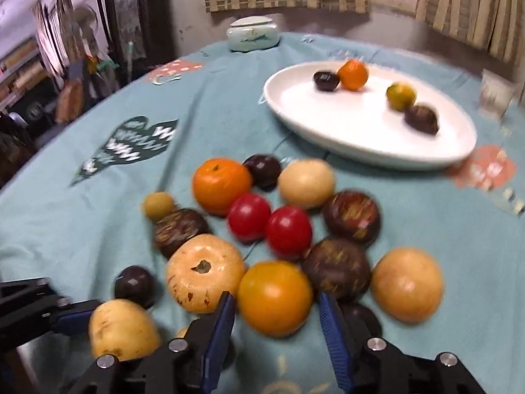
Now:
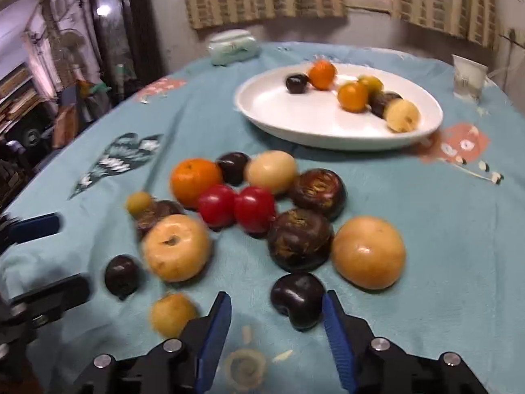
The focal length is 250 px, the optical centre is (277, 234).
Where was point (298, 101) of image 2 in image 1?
[330, 101]
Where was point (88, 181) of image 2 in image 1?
[93, 168]
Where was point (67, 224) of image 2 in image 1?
[68, 217]
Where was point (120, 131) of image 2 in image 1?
[129, 114]
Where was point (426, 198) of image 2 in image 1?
[459, 227]
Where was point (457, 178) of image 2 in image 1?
[487, 207]
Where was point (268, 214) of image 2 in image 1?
[308, 235]
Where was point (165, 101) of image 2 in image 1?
[179, 84]
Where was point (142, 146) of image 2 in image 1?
[154, 133]
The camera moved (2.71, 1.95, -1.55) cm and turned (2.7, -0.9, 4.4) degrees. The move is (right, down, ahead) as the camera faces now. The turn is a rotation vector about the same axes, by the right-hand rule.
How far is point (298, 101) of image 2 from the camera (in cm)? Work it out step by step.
In image 1: (330, 101)
Lens distortion: too large to triangulate
Depth by eye ≈ 30.3 cm
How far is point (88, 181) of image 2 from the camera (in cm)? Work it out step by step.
In image 1: (93, 168)
Lens distortion: too large to triangulate
Depth by eye ≈ 26.5 cm
